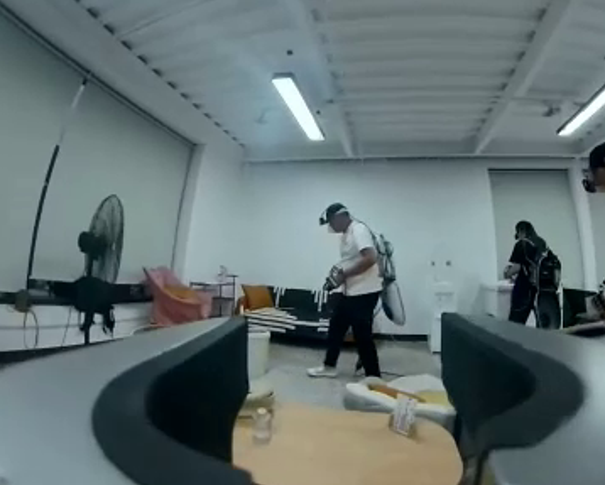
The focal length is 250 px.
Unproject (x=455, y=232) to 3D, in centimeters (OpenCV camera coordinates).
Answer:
(224.0, -8.9, 333.0)

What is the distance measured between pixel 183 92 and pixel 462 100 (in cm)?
340.7

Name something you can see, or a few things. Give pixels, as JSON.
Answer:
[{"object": "container", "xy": [262, 421]}, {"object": "table", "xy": [352, 468]}]

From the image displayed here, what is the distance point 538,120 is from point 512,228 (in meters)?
1.738

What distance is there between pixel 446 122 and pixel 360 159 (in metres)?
1.506

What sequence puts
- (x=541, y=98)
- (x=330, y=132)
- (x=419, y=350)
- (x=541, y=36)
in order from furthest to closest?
(x=330, y=132), (x=419, y=350), (x=541, y=98), (x=541, y=36)

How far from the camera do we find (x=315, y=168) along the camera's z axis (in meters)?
4.125

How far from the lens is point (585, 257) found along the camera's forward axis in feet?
8.655

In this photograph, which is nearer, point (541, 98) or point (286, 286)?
point (541, 98)

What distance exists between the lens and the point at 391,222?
143.88 inches

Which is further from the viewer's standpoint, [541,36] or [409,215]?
[409,215]

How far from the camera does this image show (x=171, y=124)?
294.3 cm

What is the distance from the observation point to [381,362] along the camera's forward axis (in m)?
2.718

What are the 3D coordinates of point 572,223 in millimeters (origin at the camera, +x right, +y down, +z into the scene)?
(4449, -98, 2823)

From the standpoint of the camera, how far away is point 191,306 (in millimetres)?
2672

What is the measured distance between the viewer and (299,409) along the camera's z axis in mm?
1057

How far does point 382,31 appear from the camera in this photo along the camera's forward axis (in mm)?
1562

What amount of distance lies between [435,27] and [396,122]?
1.587m
